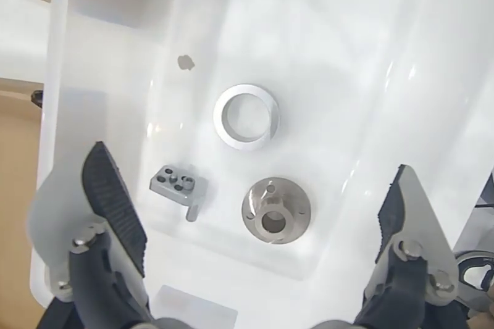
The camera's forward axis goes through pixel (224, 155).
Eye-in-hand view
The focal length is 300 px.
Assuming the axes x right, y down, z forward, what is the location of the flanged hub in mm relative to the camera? [28, 44, 227]
